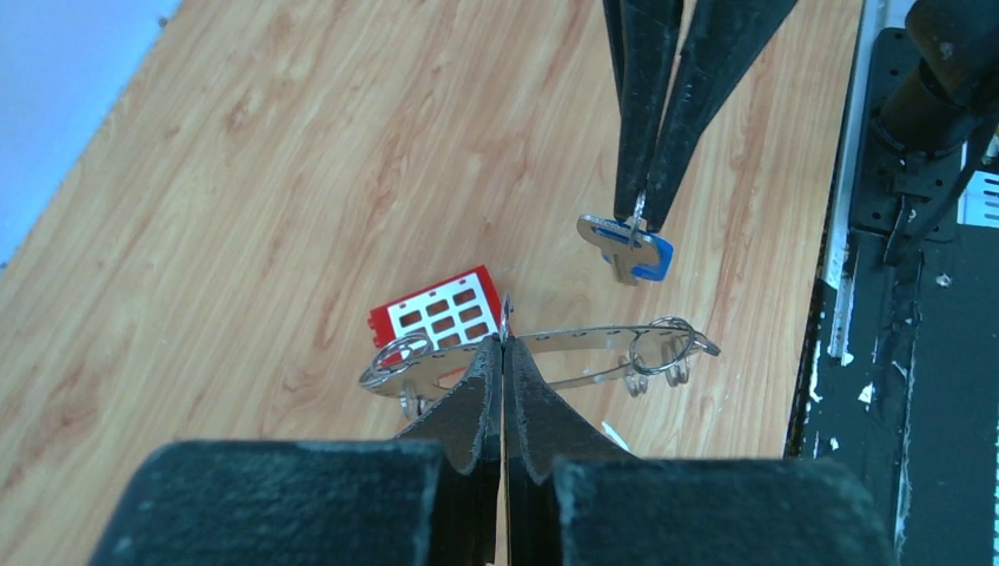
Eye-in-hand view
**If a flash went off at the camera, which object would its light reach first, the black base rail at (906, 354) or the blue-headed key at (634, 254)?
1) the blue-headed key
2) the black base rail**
1)

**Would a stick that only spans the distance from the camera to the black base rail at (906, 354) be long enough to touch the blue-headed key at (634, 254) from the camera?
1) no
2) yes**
2)

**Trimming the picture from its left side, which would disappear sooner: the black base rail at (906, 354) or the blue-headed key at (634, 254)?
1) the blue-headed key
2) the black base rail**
1)

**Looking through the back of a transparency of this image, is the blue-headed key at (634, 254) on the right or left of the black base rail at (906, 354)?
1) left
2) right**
2)

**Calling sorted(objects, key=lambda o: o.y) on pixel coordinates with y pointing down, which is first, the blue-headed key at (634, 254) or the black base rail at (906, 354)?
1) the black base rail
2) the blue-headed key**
2)

